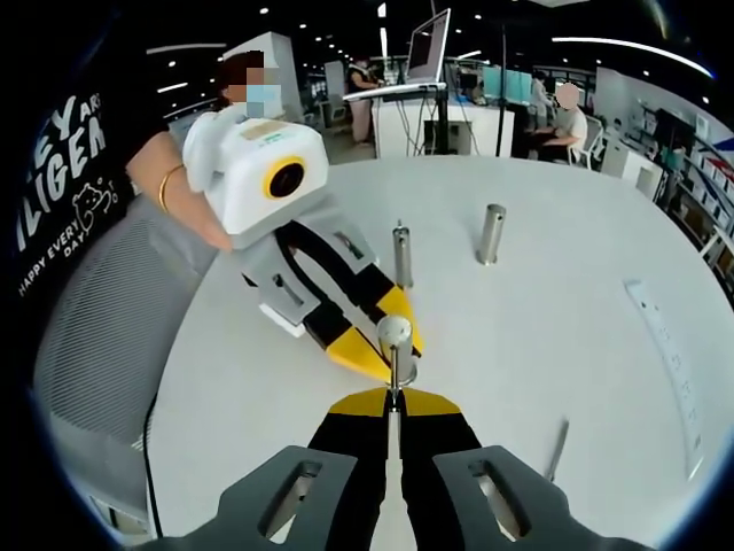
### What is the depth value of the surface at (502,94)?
116.1 cm

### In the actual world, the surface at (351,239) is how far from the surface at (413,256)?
11.5 cm

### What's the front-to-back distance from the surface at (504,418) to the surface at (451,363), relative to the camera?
3.8 cm

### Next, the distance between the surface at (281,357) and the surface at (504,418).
18.6 cm

